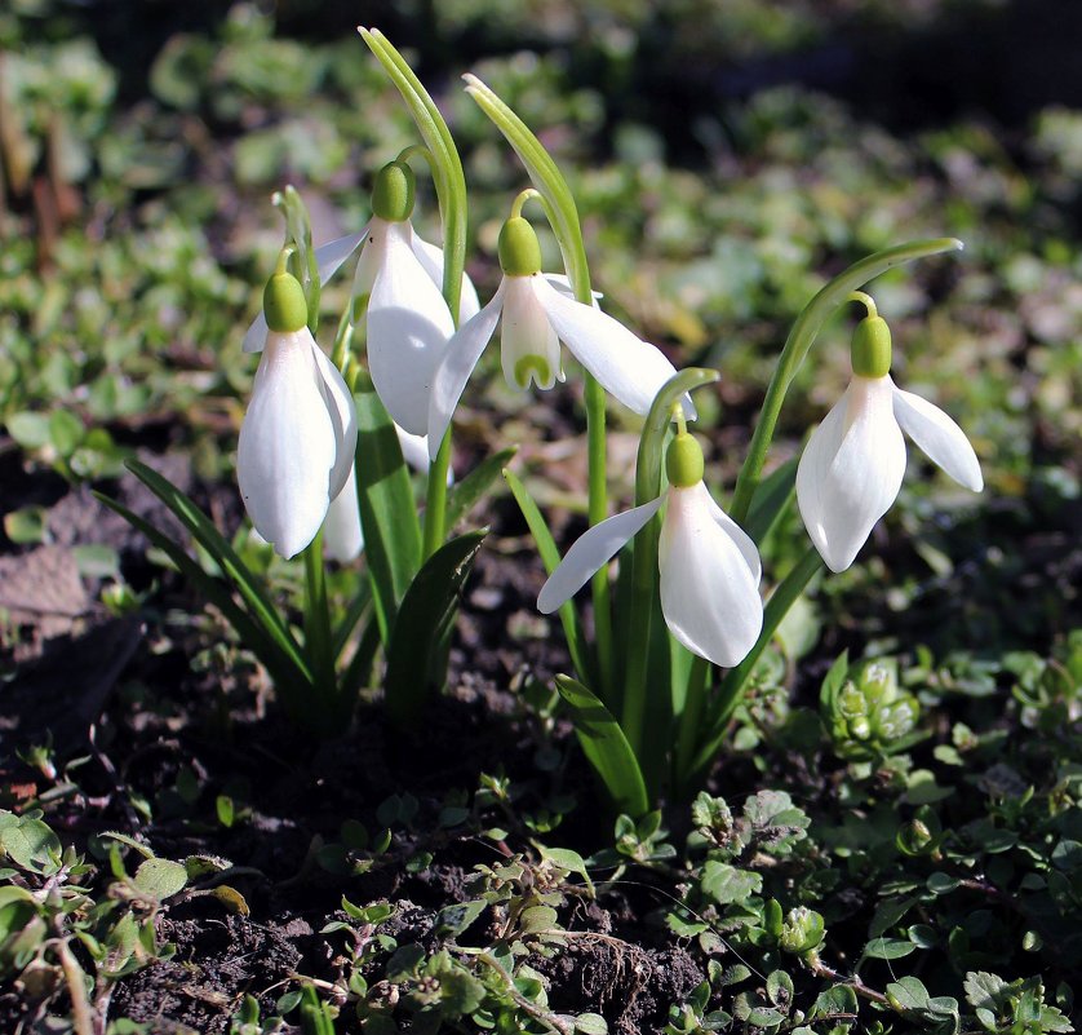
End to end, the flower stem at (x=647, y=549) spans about 2.6 inches.
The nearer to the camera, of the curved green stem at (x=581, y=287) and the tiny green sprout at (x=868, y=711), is the curved green stem.
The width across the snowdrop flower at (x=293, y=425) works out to 0.7 inches.
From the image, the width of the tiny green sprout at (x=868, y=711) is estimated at 0.7 inches.
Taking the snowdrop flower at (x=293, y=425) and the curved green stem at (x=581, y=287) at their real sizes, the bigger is the curved green stem.
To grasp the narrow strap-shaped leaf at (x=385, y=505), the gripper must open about 0.4 inches.
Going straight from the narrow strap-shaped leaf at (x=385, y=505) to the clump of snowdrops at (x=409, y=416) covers 1.7 inches.
